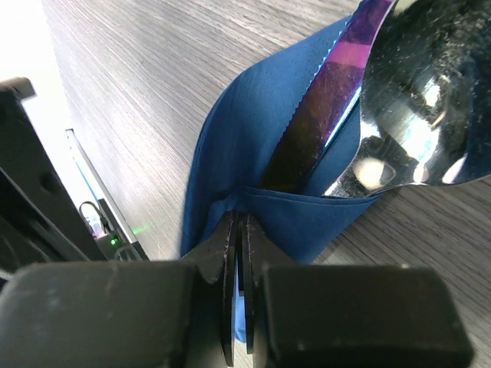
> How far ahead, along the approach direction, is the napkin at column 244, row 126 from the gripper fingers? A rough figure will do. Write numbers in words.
sixteen millimetres
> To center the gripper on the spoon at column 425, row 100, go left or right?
right
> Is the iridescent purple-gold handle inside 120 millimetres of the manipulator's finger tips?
yes
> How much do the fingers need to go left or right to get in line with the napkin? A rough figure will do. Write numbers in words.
right two millimetres
